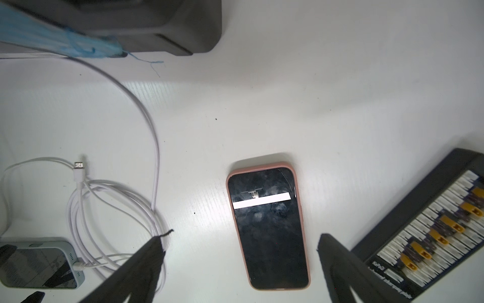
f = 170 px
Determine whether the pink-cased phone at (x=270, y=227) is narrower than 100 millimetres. yes
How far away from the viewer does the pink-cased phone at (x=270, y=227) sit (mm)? about 190 millimetres
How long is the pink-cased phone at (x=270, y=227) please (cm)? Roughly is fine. about 15 centimetres
